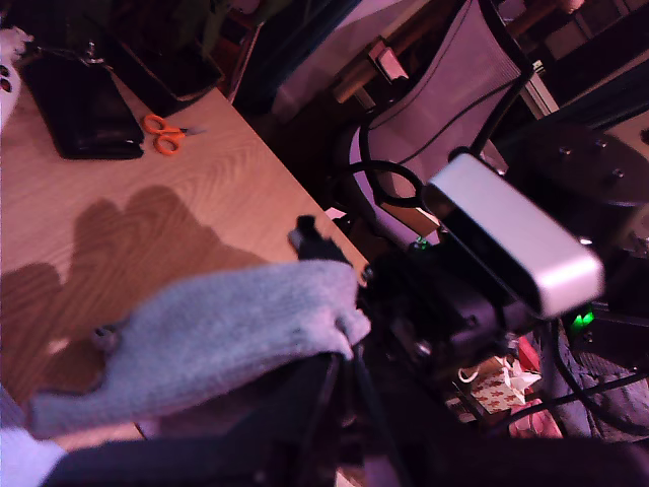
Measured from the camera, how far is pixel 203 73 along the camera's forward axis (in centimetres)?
59.2

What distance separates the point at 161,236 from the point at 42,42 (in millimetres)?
218

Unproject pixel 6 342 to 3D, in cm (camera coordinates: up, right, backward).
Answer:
(-6.9, -24.0, -33.9)

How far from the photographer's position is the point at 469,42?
108.8cm

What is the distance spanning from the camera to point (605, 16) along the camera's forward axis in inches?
86.71

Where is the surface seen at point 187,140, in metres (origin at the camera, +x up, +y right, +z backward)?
(0.136, -0.181, -0.575)

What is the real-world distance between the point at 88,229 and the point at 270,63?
1538 millimetres

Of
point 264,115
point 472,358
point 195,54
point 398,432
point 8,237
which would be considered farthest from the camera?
point 264,115

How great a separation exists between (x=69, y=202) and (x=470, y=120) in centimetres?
99.9

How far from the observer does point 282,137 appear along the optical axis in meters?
2.034

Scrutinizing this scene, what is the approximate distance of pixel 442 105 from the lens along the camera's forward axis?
120.3 centimetres

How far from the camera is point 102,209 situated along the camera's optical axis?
1.469 feet

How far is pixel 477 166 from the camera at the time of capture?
0.599ft

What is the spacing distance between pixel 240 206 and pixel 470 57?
2.592 ft

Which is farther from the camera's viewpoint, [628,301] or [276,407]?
[628,301]

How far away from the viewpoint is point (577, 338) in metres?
0.254

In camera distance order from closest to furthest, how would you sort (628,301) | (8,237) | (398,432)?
(398,432), (628,301), (8,237)

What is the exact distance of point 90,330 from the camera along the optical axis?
38.8cm

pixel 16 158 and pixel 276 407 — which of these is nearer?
pixel 276 407

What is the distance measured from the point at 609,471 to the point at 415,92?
1.281 metres

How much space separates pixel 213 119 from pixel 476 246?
20.81 inches

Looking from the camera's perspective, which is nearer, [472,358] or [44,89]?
[472,358]

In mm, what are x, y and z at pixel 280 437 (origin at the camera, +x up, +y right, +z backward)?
(-32, -9, -79)
